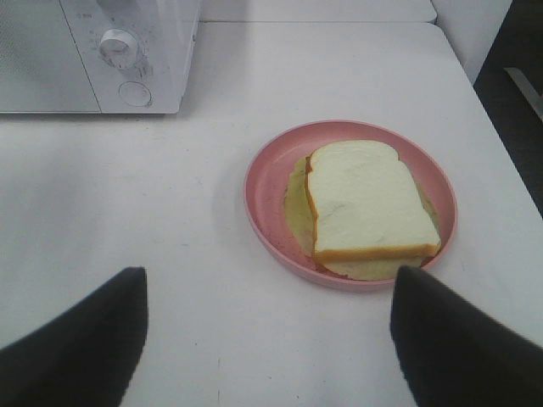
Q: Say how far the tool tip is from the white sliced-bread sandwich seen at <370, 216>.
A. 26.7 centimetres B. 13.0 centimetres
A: A
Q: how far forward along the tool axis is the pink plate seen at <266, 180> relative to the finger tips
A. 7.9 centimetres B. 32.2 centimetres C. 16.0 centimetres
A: B
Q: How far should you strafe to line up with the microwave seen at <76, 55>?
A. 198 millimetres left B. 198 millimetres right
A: A
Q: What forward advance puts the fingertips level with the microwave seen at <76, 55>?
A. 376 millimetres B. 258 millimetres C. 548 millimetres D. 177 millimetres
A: A
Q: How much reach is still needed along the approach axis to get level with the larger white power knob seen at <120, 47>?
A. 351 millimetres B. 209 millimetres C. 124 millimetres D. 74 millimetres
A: A
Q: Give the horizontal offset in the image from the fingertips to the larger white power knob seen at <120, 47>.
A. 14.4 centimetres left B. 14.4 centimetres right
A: A
